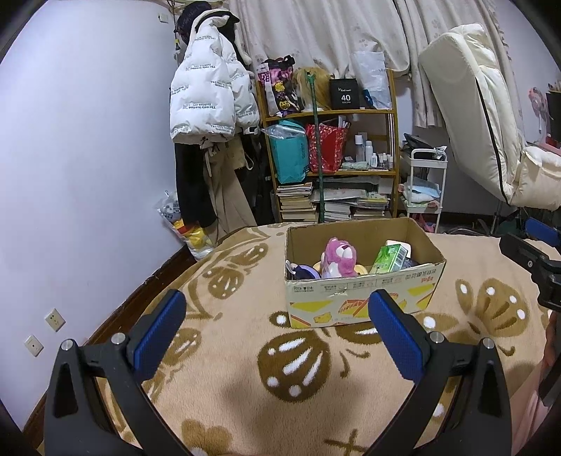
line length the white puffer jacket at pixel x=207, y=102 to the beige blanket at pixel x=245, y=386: 0.918 metres
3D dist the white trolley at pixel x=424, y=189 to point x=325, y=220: 0.592 metres
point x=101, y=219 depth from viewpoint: 0.800 metres
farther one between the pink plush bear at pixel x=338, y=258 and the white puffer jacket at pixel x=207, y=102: the white puffer jacket
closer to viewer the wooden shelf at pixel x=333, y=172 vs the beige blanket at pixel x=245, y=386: the beige blanket
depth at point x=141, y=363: 0.055 metres
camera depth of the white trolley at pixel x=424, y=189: 0.889 metres
